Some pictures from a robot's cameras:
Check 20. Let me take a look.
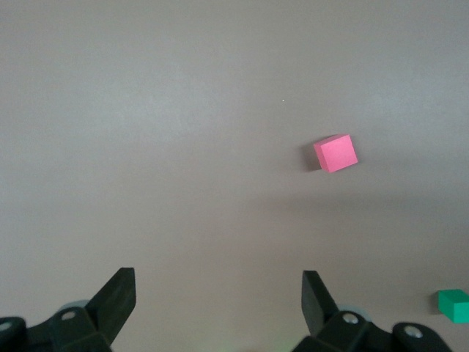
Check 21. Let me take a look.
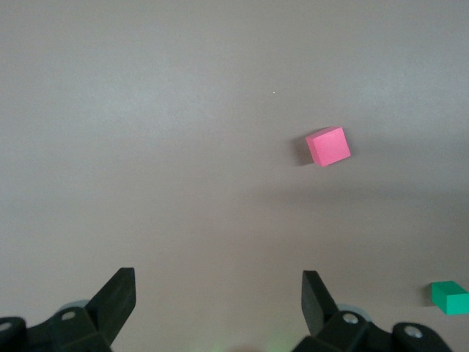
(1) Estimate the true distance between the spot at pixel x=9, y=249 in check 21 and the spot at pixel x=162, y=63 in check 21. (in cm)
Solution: 56.0
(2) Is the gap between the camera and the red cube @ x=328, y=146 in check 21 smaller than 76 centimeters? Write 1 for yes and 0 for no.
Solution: 1
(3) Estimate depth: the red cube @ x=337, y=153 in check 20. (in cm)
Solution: 55.8
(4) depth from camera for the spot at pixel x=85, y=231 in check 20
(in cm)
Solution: 66.8
